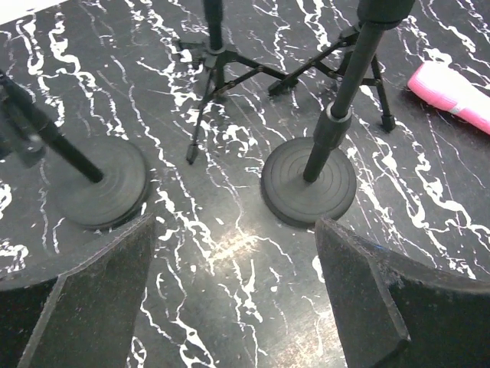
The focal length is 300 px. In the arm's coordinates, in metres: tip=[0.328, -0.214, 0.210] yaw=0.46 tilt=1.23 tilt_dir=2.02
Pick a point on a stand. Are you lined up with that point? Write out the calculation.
Stand: at (308, 175)
Going straight down, the gripper lands at: (233, 263)
Error right in the image ≈ 0.082 m
Error up in the image ≈ 0.092 m
Image right, in the arm's axes = (cos(yaw), sin(yaw)) = (cos(0.46), sin(0.46)) = (0.896, 0.444)
Image up, in the arm's axes = (-sin(yaw), cos(yaw)) = (-0.444, 0.896)
Move = error right · image right + error up · image up = 0.082 · (0.896, 0.444) + 0.092 · (-0.444, 0.896) = (0.033, 0.119) m
New position = tip + move = (0.328, -0.214) + (0.033, 0.119) = (0.361, -0.095) m
Distance to move = √(0.033² + 0.119²) = 0.123 m
Lined up (within 0.02 m)? 0.123 ≥ 0.02, so no
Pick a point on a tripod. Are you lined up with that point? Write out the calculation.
Tripod: at (349, 36)
Going straight down, the gripper lands at: (233, 263)
Error right in the image ≈ 0.120 m
Error up in the image ≈ 0.227 m
Image right, in the arm's axes = (cos(yaw), sin(yaw)) = (cos(0.46), sin(0.46)) = (0.896, 0.444)
Image up, in the arm's axes = (-sin(yaw), cos(yaw)) = (-0.444, 0.896)
Move = error right · image right + error up · image up = 0.120 · (0.896, 0.444) + 0.227 · (-0.444, 0.896) = (0.007, 0.257) m
New position = tip + move = (0.328, -0.214) + (0.007, 0.257) = (0.335, 0.043) m
Distance to move = √(0.007² + 0.257²) = 0.257 m
Lined up (within 0.02 m)? 0.257 ≥ 0.02, so no
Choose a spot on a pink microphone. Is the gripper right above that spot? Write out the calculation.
Pink microphone: at (436, 83)
Going straight down, the gripper lands at: (233, 263)
Error right in the image ≈ 0.248 m
Error up in the image ≈ 0.212 m
Image right, in the arm's axes = (cos(yaw), sin(yaw)) = (cos(0.46), sin(0.46)) = (0.896, 0.444)
Image up, in the arm's axes = (-sin(yaw), cos(yaw)) = (-0.444, 0.896)
Move = error right · image right + error up · image up = 0.248 · (0.896, 0.444) + 0.212 · (-0.444, 0.896) = (0.128, 0.300) m
New position = tip + move = (0.328, -0.214) + (0.128, 0.300) = (0.456, 0.086) m
Distance to move = √(0.128² + 0.300²) = 0.326 m
Lined up (within 0.02 m)? 0.326 ≥ 0.02, so no
